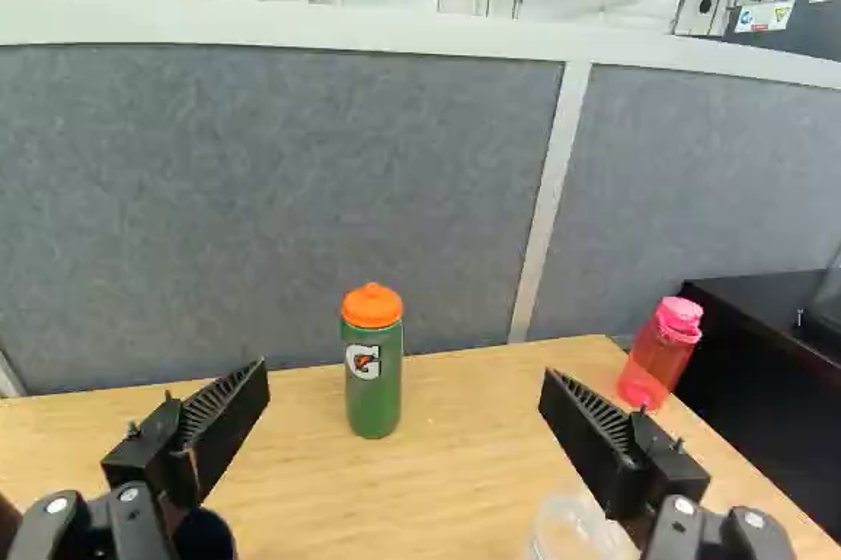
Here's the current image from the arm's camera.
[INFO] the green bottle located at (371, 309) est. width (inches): 2.8
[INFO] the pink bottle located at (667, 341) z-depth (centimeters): 46.6
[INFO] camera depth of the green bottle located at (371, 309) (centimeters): 38.5
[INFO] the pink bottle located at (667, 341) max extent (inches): 7.0
